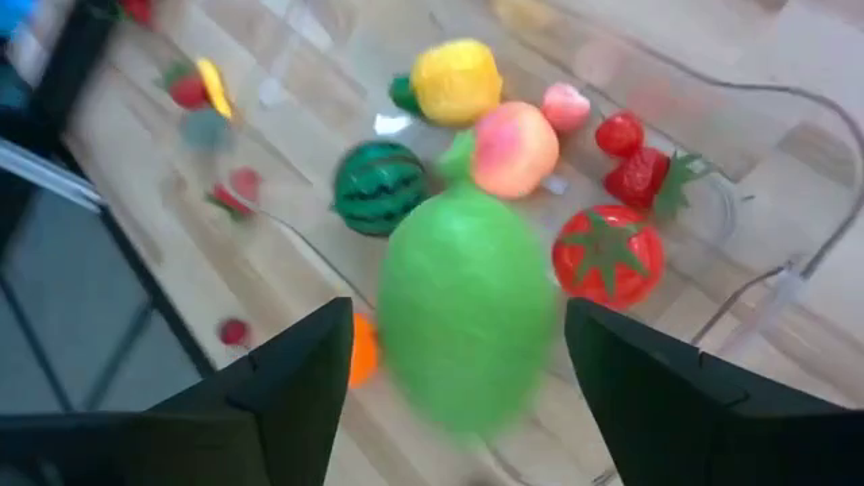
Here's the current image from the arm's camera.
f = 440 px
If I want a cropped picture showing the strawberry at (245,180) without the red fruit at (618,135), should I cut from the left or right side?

Right.

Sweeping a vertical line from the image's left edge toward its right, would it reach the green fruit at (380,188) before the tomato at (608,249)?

Yes.

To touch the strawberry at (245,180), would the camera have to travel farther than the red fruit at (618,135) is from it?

Yes.

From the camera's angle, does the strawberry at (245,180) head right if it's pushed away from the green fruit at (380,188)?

No.

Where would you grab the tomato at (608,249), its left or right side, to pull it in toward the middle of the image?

Left.

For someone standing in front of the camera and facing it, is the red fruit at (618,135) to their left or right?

Left.

